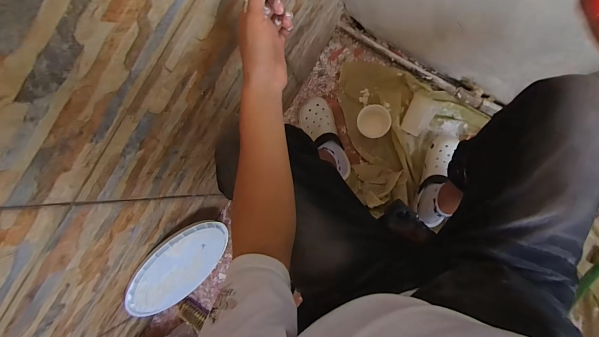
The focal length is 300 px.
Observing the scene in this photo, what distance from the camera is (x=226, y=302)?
329 mm

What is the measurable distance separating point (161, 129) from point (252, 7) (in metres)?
0.250

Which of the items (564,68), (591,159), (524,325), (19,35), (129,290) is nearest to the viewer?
(19,35)

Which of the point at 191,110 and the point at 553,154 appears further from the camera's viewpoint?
the point at 191,110

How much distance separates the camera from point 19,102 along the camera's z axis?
28.3cm

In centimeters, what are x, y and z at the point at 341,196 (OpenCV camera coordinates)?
(7.1, 4.8, 50.7)

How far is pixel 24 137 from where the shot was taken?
0.304 meters

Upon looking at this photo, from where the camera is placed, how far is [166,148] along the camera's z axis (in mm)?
519

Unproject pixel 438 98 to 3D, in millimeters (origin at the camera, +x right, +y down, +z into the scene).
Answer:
(411, -206, 878)

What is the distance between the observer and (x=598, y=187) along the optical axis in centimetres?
40.7

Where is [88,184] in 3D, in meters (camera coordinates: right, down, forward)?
(-0.292, 0.022, 0.412)

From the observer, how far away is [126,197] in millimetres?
499

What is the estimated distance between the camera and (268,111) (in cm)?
36.7

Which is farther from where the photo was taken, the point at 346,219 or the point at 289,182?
the point at 346,219

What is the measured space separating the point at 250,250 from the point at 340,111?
2.147ft

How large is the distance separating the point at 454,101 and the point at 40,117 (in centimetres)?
91.8

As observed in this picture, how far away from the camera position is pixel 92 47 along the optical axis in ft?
1.017

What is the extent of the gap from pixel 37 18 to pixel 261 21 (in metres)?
0.207

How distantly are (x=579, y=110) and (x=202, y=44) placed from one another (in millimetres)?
553

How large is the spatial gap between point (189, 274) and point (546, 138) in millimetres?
873

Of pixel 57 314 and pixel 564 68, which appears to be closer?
pixel 57 314

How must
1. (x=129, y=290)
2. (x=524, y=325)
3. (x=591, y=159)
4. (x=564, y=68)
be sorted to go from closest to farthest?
1. (x=524, y=325)
2. (x=591, y=159)
3. (x=564, y=68)
4. (x=129, y=290)

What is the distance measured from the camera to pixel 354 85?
3.041 feet
